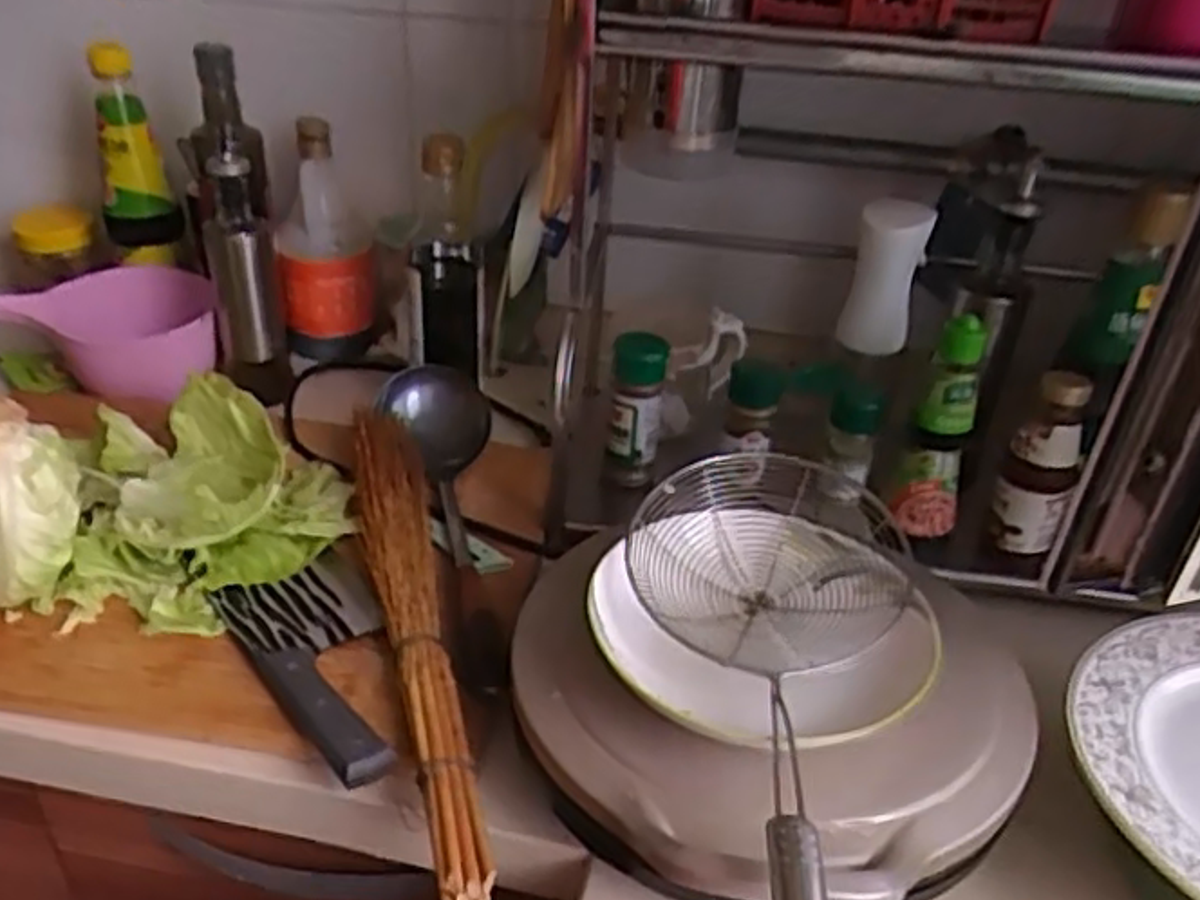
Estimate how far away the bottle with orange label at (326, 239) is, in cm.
101.2
